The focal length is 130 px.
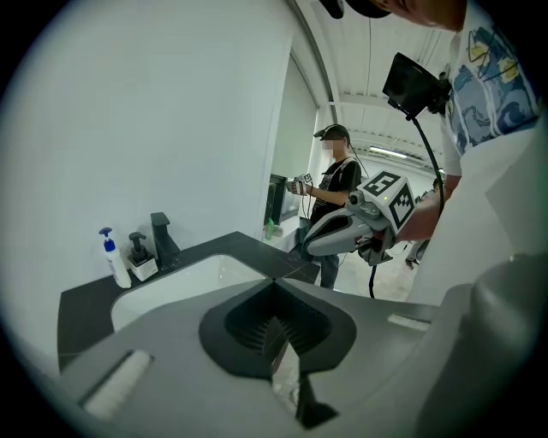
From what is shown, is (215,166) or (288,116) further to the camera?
(288,116)

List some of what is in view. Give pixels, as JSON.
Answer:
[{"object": "dark soap dispenser", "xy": [141, 257]}]

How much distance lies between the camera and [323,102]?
1647 millimetres

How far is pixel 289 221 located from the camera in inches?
80.95

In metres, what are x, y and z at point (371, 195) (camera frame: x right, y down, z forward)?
(0.161, -0.037, 0.185)

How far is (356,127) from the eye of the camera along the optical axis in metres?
2.568

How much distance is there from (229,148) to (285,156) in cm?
100.4

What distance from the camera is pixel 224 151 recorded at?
1.677 ft

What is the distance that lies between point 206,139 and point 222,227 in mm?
408

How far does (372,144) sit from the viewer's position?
2.918 metres

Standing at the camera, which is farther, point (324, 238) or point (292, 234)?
point (292, 234)

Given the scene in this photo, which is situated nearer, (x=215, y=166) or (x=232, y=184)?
(x=215, y=166)

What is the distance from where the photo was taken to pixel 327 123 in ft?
6.618

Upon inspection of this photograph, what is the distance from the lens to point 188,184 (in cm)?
41.5

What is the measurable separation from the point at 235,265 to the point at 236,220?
0.292 meters

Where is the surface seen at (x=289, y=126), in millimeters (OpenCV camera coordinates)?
(170, -1028, 1261)

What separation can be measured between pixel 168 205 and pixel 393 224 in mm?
585

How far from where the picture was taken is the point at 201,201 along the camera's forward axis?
0.483 meters
